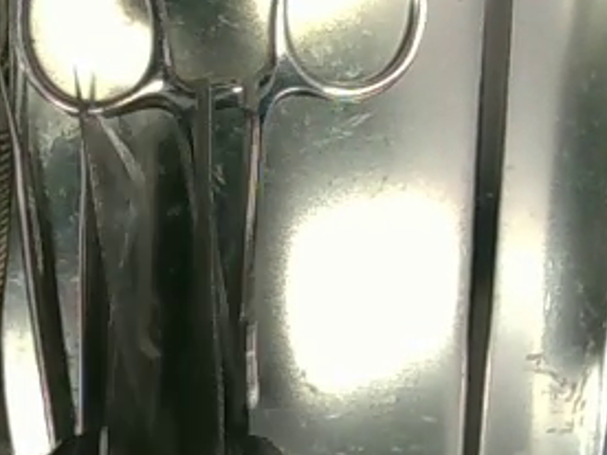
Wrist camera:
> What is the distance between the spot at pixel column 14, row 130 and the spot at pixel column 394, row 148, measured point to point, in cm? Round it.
6 cm
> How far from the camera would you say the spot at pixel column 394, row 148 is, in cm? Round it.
15 cm
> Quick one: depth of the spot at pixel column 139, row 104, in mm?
143 mm
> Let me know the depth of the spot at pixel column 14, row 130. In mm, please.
141 mm
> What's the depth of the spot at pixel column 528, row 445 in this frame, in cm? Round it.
17 cm
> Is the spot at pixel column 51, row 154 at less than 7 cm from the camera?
No
